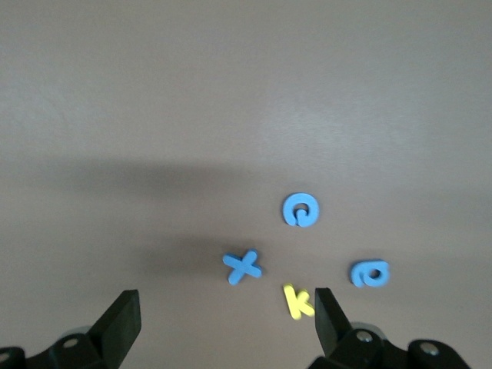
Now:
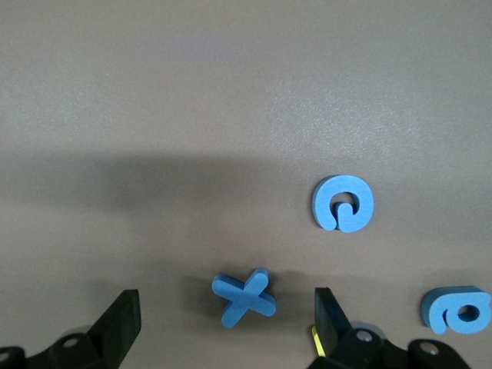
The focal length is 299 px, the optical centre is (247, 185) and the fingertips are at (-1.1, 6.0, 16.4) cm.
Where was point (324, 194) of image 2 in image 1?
[288, 204]
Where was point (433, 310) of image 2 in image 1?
[356, 273]
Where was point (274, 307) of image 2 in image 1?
[260, 271]
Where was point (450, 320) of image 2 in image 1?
[365, 279]
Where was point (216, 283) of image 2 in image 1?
[225, 257]
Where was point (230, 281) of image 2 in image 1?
[233, 256]
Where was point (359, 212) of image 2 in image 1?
[310, 215]
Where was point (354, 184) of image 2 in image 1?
[306, 198]
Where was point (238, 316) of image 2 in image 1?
[239, 277]
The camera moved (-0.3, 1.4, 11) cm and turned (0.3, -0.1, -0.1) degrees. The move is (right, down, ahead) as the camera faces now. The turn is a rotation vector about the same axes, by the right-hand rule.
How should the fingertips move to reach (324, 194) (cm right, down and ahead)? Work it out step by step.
In image 1: (288, 204)
Lens distortion: small
With the camera's turn undone = (288, 204) rotated by (-0.3, 0.1, 0.1) degrees = (289, 206)
Disparity in x = 289 − 324 = -35 px
Pixels from centre = 289 − 247 = 42 px
Depth = (focal length × move right − pixels from centre × move ahead) ÷ disparity = (299 × (-0.3) − 42 × 11) ÷ (-35) = (-89.7 − 462) ÷ (-35) = -551.7 ÷ (-35) = 15.8 cm
Right of the camera = (x − centre x) × depth ÷ focal length = (324 − 247) × 15.8 ÷ 299 = 4.1 cm
Down from the camera = (y − centre y) × depth ÷ focal length = (194 − 185) × 15.8 ÷ 299 = 0.5 cm
From the fingertips = (right, down, depth) − fingertips = (4.1, 0.5, 15.8) − (-1.1, 6.0, 16.4) = (5.2, -5.5, -0.6) cm
Between the fingers? no
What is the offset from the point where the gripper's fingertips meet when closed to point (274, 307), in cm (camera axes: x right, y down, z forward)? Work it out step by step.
In image 1: (260, 271)
Lens distortion: small
With the camera's turn undone = (260, 271) rotated by (-0.3, 0.1, 0.1) degrees = (260, 273)
Disparity in y = 273 − 307 = -34 px
Pixels from centre = 273 − 185 = 88 px
Depth = (focal length × move down − pixels from centre × move ahead) ÷ disparity = (299 × 1.4 − 88 × 11) ÷ (-34) = (418.6 − 968) ÷ (-34) = -549.4 ÷ (-34) = 16.2 cm
Right of the camera = (x − centre x) × depth ÷ focal length = (274 − 247) × 16.2 ÷ 299 = 1.5 cm
Down from the camera = (y − centre y) × depth ÷ focal length = (307 − 185) × 16.2 ÷ 299 = 6.6 cm
From the fingertips = (right, down, depth) − fingertips = (1.5, 6.6, 16.2) − (-1.1, 6.0, 16.4) = (2.6, 0.6, -0.2) cm
Between the fingers? maybe
